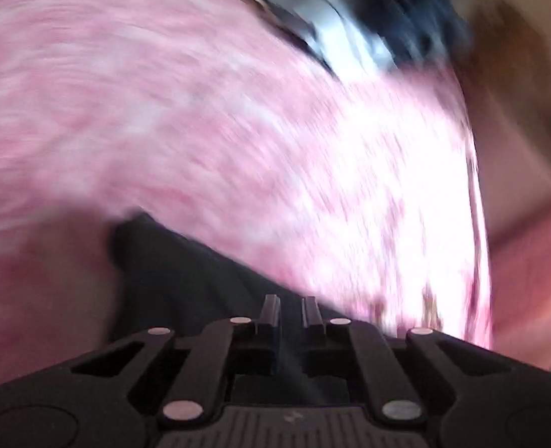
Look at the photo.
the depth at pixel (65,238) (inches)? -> 7.5
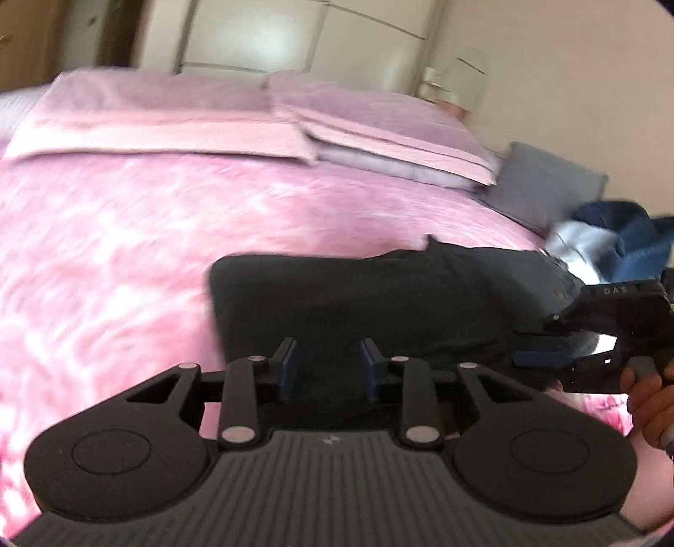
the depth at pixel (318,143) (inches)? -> 31.3
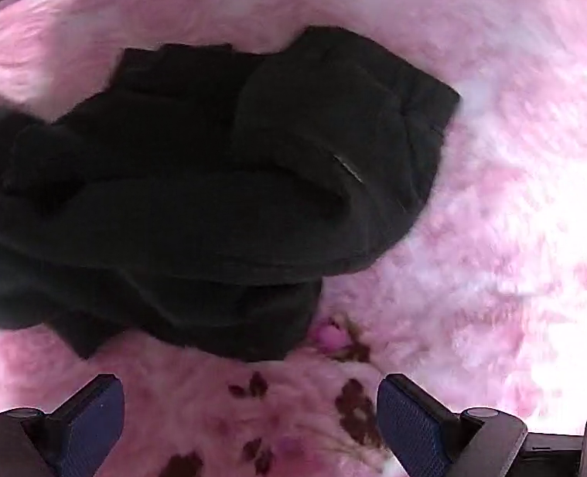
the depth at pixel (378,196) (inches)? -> 15.7
